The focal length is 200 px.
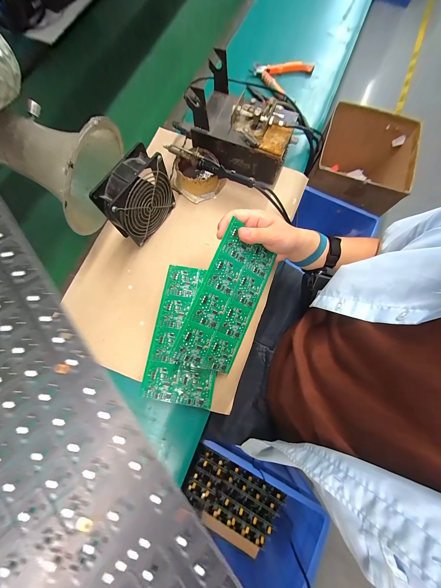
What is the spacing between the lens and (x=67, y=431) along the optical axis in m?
0.133

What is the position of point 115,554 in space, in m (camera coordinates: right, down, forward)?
(-0.062, 0.153, 0.121)

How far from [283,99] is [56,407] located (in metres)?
0.564

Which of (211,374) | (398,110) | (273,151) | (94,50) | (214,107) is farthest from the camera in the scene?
(398,110)

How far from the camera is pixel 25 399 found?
0.442ft

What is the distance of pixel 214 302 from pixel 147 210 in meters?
0.199

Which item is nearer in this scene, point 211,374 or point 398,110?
point 211,374

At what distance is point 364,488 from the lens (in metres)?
0.187

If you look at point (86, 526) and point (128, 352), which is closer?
point (86, 526)

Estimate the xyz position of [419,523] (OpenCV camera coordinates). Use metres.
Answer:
(0.143, 0.165, 0.148)

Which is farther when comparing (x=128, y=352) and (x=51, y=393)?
(x=128, y=352)

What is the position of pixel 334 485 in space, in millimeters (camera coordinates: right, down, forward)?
(116, 194, 208)

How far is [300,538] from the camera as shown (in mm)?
642

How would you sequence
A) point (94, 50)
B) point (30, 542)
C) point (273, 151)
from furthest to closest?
point (94, 50) > point (273, 151) > point (30, 542)

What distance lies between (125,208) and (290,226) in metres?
0.261

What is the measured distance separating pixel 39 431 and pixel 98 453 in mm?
41

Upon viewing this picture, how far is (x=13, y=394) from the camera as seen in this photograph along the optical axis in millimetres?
134

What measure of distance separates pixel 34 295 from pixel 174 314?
0.210m

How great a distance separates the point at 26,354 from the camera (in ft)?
0.463

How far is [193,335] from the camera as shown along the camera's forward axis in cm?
29.2

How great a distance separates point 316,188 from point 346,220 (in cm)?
21.0

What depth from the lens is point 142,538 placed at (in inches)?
4.89

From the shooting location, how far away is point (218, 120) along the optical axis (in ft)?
1.286
